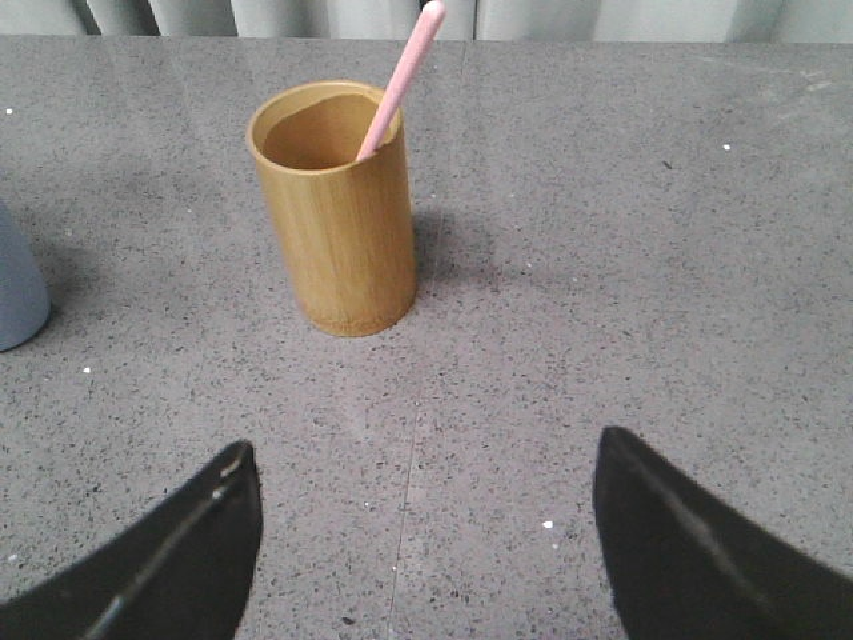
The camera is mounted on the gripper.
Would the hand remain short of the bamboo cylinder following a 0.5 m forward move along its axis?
Nope
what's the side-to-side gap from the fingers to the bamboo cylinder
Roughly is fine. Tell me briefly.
Roughly 0.05 m left.
